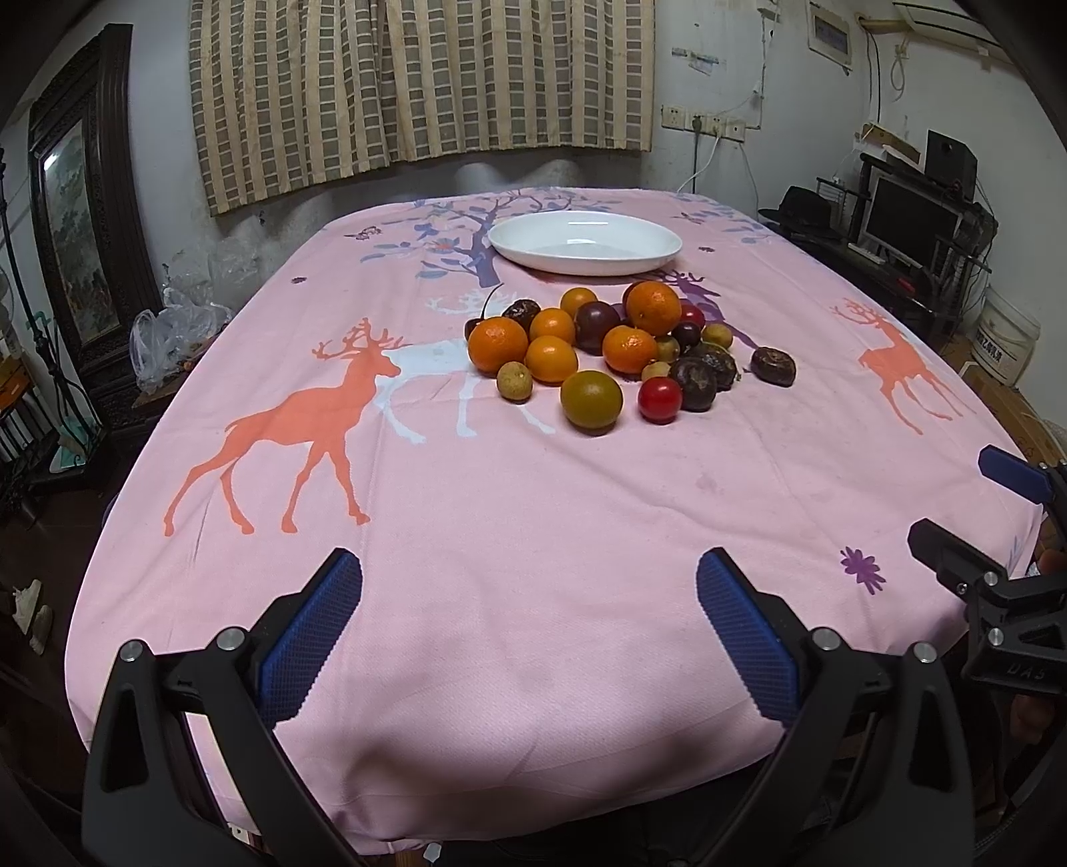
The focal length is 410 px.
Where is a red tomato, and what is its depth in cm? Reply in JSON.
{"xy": [661, 395], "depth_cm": 25.3}
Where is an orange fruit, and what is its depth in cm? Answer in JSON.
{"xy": [498, 341], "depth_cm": 28.9}
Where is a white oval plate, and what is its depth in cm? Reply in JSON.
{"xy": [561, 242], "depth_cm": 53.7}
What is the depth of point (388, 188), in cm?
106.0
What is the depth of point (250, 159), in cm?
78.8
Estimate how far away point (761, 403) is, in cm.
27.9
